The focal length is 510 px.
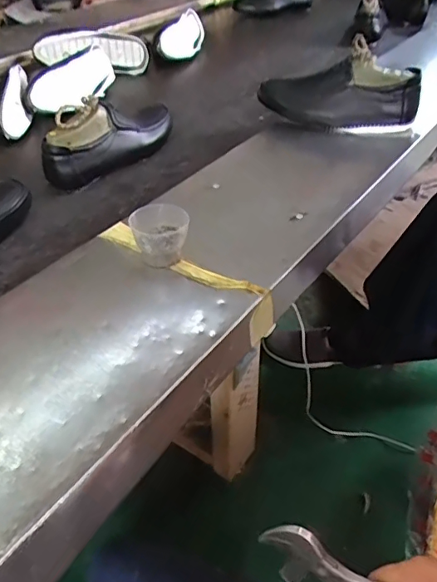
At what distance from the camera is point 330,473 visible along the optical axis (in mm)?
1082

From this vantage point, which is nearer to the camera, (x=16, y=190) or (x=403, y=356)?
(x=16, y=190)

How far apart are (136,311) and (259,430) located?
2.255 feet

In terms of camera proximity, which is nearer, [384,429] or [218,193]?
[218,193]

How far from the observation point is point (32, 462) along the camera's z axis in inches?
15.51

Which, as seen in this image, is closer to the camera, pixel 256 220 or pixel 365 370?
pixel 256 220

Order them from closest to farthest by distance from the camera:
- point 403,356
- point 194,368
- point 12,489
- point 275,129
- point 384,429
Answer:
point 12,489 < point 194,368 < point 275,129 < point 403,356 < point 384,429

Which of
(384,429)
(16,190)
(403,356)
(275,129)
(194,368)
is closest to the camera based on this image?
(194,368)

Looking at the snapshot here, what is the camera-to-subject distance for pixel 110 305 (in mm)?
523

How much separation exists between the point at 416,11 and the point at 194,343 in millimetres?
1527

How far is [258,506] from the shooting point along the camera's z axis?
103.7cm

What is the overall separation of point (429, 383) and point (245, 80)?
2.698ft

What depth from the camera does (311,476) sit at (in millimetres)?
1078

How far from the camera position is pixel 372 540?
0.999 m

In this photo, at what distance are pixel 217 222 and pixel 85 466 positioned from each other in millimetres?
422

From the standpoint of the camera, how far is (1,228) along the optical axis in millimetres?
643

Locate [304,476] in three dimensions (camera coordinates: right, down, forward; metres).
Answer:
(0.184, 0.397, 1.076)

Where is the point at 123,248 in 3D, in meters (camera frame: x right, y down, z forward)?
(-0.109, -0.049, 0.584)

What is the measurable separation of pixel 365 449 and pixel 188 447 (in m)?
0.388

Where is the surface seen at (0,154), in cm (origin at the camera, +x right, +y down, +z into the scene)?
(-34.7, -21.7, 81.3)

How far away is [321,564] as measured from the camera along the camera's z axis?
1.339 ft

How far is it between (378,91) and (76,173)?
488mm

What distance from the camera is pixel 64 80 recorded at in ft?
3.157
